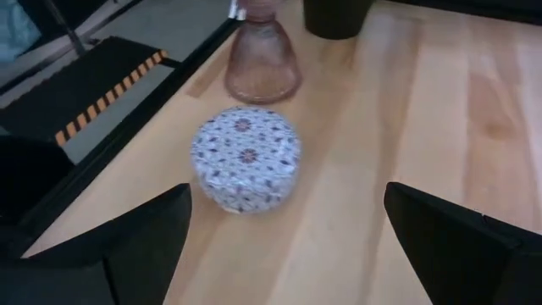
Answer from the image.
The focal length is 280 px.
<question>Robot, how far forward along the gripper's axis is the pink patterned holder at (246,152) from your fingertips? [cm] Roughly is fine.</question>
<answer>4 centimetres</answer>
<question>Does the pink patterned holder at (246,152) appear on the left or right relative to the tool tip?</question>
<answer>left</answer>
